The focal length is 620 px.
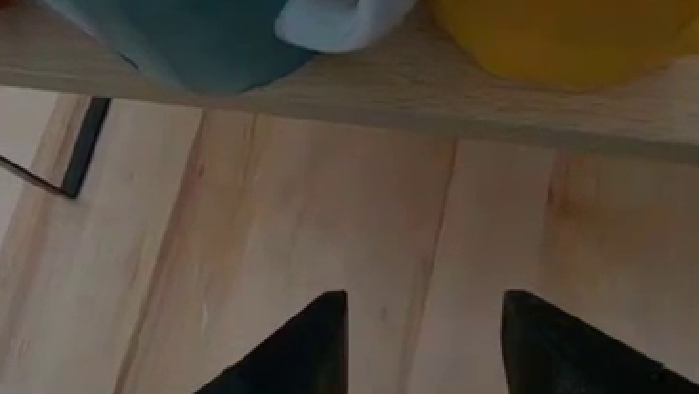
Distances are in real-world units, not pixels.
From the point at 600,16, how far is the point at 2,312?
1.049 feet

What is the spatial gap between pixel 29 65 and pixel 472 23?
13.2 cm

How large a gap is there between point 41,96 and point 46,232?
0.265ft

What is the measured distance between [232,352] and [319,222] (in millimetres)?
73

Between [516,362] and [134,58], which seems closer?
[516,362]

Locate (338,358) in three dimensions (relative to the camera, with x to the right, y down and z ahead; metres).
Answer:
(-0.001, 0.023, 0.088)

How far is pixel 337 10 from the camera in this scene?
0.396 ft

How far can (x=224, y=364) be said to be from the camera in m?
0.287

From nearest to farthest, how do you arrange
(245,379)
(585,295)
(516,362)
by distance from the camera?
(245,379)
(516,362)
(585,295)

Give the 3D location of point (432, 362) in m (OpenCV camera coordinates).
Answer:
(0.037, 0.072, 0.268)

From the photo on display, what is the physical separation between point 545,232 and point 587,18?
0.589 feet

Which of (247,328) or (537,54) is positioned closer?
(537,54)

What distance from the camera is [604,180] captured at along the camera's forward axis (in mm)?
275

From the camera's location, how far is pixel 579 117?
5.48 inches

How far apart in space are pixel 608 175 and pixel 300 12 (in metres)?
0.197

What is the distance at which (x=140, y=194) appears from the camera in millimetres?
322

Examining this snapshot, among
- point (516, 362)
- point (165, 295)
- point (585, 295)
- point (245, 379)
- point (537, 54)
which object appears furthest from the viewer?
point (165, 295)

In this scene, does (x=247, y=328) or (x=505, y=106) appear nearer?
(x=505, y=106)

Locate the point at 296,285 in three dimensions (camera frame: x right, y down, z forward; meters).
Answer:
(-0.024, 0.042, 0.291)

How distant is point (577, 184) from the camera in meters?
0.277

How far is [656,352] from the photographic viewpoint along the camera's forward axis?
25.0cm

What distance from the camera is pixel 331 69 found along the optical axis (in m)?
0.156

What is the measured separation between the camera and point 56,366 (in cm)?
30.4
